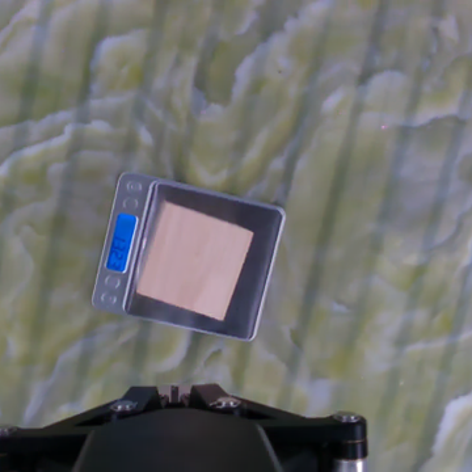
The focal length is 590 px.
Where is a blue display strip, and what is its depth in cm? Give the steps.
Pixel: (126, 220)
Opposite edges: (115, 271), (128, 216)
Size in pixels = sqrt((128 - 115)^2 + (271 - 216)^2) = 57 px
Physical size: about 4.2 cm
Depth = focal length * physical size / size in pixels = 590 * 4.2 / 57 = 43.5 cm
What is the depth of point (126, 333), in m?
0.457
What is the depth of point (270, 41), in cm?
43.9
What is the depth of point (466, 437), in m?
0.483
